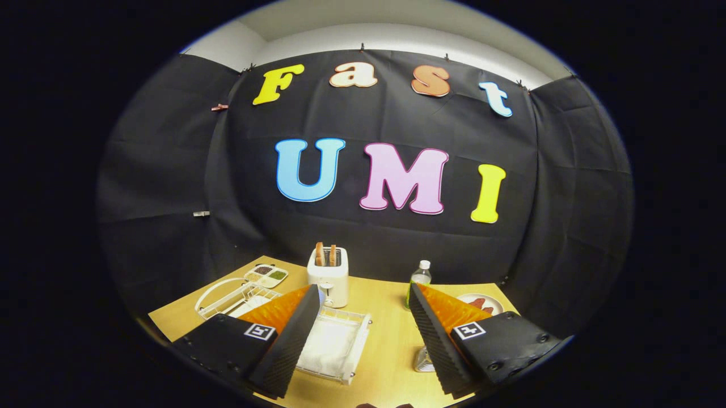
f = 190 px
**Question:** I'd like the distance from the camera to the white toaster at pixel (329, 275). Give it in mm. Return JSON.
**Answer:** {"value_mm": 478}

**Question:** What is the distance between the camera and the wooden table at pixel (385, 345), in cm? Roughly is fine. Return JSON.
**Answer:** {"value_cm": 37}

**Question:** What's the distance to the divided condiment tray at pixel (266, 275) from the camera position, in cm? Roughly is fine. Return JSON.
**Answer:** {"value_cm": 61}

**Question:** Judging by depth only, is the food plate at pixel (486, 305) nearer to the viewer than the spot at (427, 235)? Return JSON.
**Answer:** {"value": true}

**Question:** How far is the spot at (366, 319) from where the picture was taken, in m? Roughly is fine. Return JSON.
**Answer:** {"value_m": 0.39}

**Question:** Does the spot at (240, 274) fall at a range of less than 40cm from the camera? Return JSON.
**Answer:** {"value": false}

